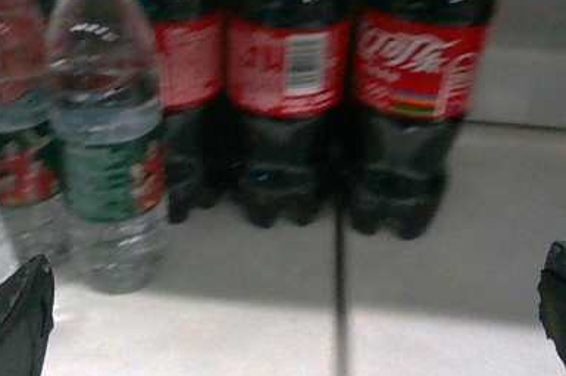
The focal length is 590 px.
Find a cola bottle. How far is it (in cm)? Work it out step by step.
Position in the image: (427, 13)
Edge pixels: (352, 78), (467, 95)
Span in the image = sqrt((467 - 352)^2 + (95 - 78)^2) = 116 px
Physical span ≈ 6.9 cm
Depth = focal length * physical span / span in the image = 590 * 6.9 / 116 = 35.1 cm
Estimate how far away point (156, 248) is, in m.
0.37
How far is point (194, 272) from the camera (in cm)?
39.3
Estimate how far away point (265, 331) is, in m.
0.36
